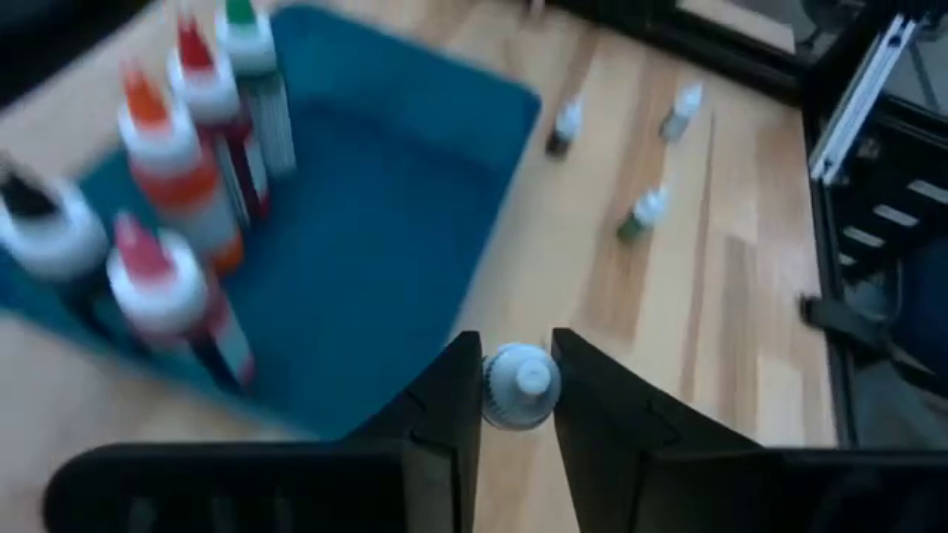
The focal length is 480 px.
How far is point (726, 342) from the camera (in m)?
0.331
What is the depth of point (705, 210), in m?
0.400
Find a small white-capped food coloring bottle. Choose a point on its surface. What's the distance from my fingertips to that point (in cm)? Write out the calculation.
Where the fingertips would meet: at (521, 355), depth ≈ 11.0 cm
Small white-capped food coloring bottle: at (517, 388), depth ≈ 9.4 cm
Ahead = object depth - fingertip depth = 9.4 - 11.0 = -1.6 cm
Right of the fingertips ≈ -0.2 cm
Down from the fingertips ≈ 0.4 cm
Total distance = √(ahead² + right² + down²) = √((-1.6)² + (-0.2)² + 0.4²) = 1.7 cm
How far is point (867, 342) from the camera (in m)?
0.348
